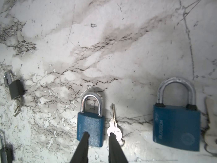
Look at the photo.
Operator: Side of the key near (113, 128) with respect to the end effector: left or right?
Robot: Right.
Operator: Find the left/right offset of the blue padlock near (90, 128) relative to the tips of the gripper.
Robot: 1.0 cm to the left.
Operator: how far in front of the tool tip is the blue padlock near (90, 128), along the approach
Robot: ~2.8 cm.
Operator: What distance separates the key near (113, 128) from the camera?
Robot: ~13.1 cm.
